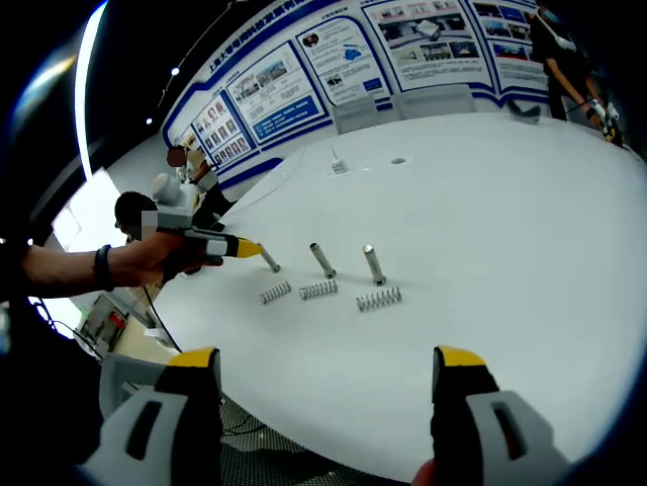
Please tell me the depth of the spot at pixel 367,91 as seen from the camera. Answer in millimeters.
1662 mm

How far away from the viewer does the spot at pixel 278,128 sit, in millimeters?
2334 mm

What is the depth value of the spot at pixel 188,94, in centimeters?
218.6 cm

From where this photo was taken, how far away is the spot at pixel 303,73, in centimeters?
168.5 cm

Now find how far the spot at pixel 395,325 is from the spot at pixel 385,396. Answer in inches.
3.0 in

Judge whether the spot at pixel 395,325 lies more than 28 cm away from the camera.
No

